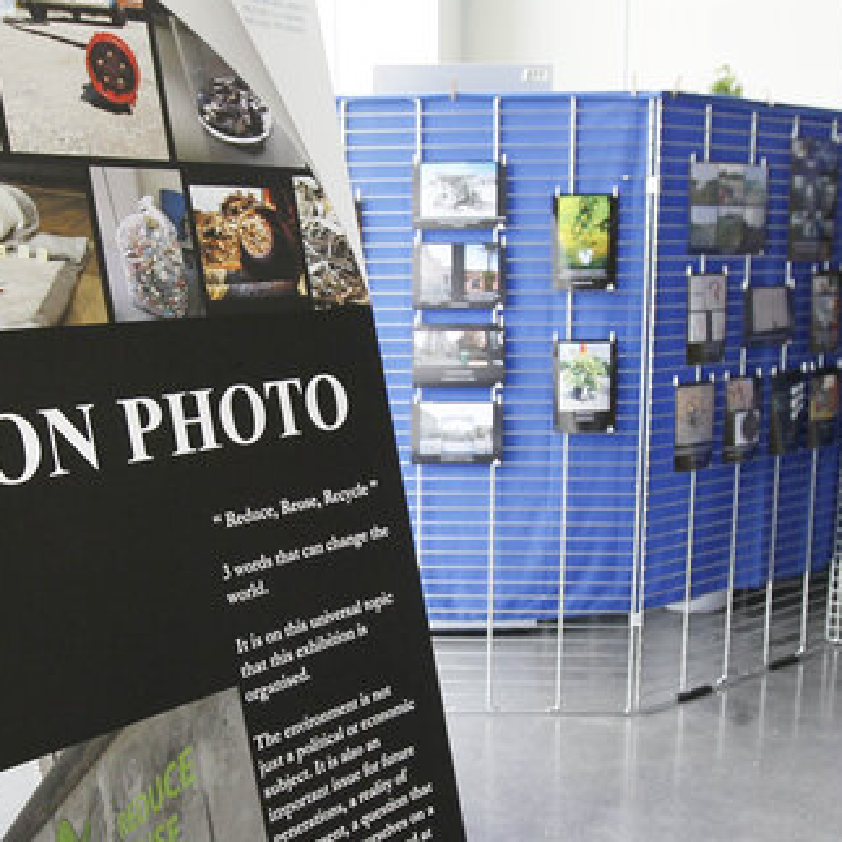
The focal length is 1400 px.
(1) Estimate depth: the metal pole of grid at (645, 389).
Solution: about 4.5 m
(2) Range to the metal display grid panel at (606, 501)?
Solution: about 4.6 m
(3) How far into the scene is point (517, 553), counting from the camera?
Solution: about 4.7 m
